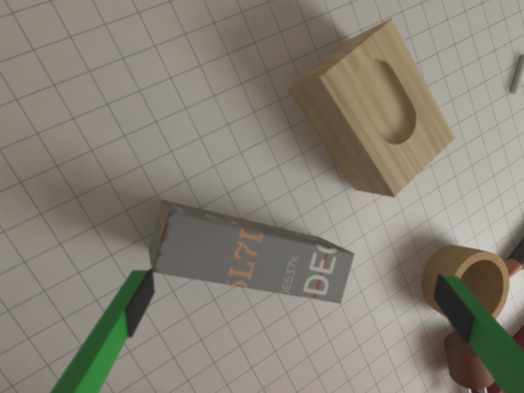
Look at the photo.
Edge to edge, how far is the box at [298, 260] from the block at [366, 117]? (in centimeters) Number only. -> 3.4
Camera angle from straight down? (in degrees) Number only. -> 20
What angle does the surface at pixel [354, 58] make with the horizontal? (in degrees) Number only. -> 0
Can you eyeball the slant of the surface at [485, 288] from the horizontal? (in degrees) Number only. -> 85
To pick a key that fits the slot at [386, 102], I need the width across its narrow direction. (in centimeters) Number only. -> 2.3
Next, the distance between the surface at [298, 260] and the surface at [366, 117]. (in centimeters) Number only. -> 7.1
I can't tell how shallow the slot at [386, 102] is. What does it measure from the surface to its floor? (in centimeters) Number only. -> 0.4
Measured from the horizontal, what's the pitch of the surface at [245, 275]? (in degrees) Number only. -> 0
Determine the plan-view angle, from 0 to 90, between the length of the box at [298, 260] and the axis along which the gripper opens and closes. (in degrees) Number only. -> 15
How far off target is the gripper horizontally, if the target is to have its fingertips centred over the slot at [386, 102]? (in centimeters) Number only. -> 9.1
